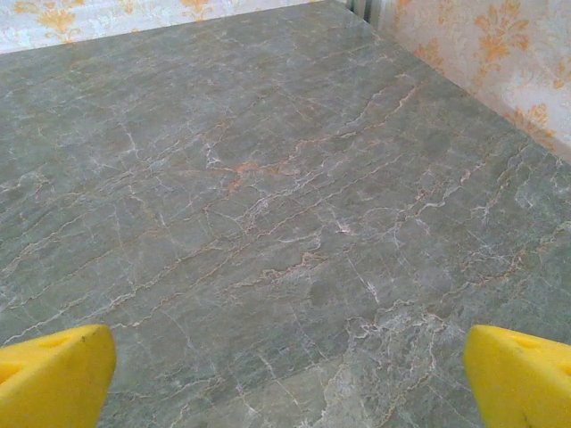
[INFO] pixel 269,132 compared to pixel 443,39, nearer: pixel 269,132
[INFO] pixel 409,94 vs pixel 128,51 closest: pixel 409,94
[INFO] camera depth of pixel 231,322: 16.4cm
